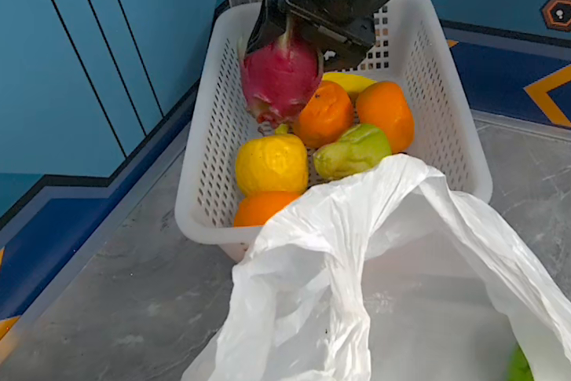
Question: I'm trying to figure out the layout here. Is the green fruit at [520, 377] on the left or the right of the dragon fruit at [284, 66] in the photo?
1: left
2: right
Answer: 2

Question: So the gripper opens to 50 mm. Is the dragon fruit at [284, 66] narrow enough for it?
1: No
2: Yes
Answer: 1

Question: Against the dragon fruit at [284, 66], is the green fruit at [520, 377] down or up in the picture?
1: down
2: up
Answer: 1

